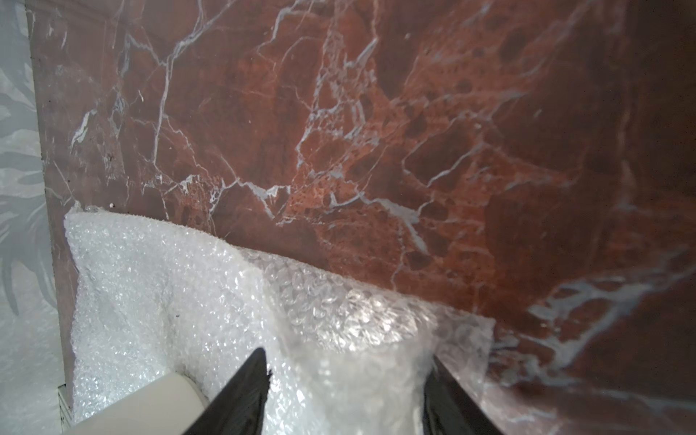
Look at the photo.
Q1. Robot self-check: advance 40 mm in gripper direction; still short of the bubble wrap near [185, 301]?
A1. Yes.

Q2. can u tell if the bubble wrap near [185, 301] is left or right of gripper
A2. Left.

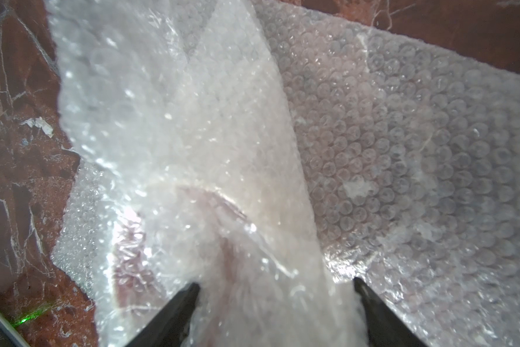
Q3. Robot self-check: advance 100 mm in gripper direction; still short of the bubble wrap near [428, 143]?
A3. No.

Q4. can u tell if the bubble wrap near [428, 143] is left or right of gripper
A4. Right.

